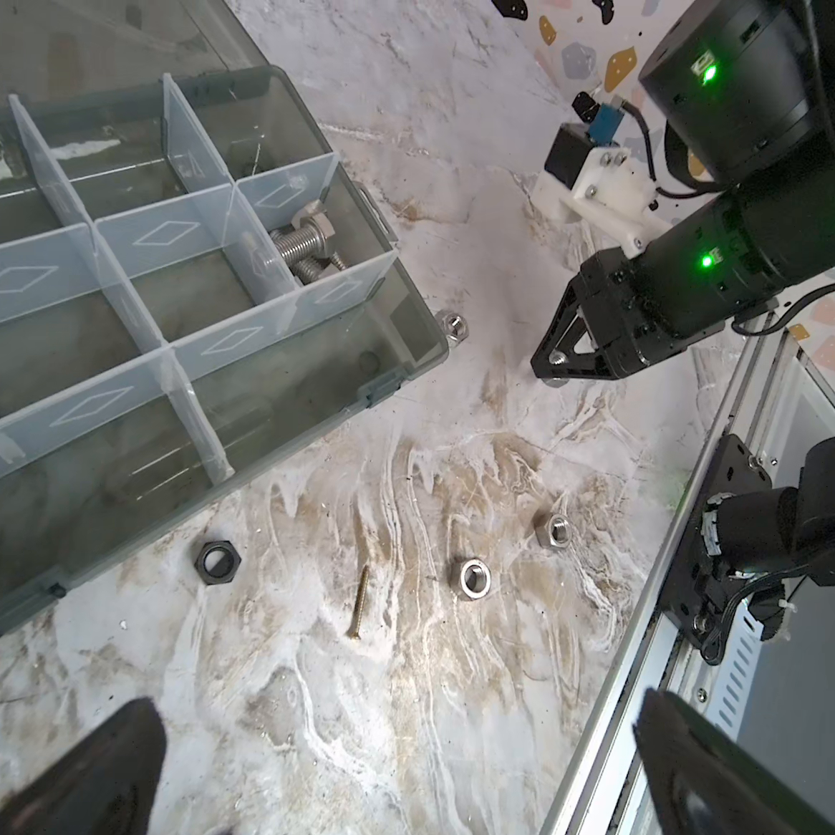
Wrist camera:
Suppose the silver nut at x=553, y=526 was the goal and the gripper had been traveling to the left as the camera sees it. Has it overshot or stopped short? Overshot
If you faced the camera, which of your ears, right or left, would be farther from the black nut at x=219, y=559? Left
Which of the black nut at x=219, y=559 or the silver nut at x=553, y=526 could be slid left, as the camera sees it, without getting any closer to the other? The black nut
